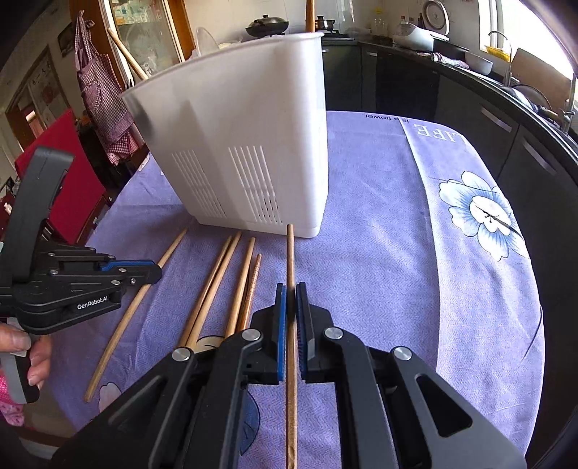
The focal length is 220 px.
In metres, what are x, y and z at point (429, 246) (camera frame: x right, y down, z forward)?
(0.126, 0.007, 0.168)

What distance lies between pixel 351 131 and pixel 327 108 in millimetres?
1412

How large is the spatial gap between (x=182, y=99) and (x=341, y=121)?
0.956 ft

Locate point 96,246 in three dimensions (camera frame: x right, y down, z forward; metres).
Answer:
(-0.281, 0.013, 0.240)

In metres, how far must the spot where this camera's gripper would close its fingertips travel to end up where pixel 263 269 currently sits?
0.06

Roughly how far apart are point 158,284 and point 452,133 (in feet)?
1.61

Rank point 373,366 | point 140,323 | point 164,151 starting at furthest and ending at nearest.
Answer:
point 140,323, point 164,151, point 373,366

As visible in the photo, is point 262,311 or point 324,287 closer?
point 262,311

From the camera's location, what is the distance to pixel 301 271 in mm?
177

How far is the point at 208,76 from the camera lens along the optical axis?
8.7cm

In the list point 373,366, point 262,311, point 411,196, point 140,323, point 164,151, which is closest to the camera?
point 373,366

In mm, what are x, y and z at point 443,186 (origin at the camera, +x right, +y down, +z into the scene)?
(184, -61, 210)

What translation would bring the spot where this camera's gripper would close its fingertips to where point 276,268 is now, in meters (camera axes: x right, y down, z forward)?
(-0.010, -0.011, 0.052)

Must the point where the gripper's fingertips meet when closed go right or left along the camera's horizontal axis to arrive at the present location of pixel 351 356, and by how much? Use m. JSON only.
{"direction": "right", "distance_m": 0.021}

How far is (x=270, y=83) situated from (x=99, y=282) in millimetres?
157

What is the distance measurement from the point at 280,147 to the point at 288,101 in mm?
30

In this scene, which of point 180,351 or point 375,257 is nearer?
point 180,351

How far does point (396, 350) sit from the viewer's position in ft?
0.21

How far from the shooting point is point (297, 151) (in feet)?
0.39

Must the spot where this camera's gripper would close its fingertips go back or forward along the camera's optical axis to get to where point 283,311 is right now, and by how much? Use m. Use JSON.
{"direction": "back", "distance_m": 0.032}

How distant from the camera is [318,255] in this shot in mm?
183

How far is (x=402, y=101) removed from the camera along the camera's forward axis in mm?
842

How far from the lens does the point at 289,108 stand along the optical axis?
0.317ft

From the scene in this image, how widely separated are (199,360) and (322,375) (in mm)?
45

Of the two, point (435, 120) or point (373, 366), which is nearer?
point (373, 366)

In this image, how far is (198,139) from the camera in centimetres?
12.7

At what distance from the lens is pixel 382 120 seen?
0.32m
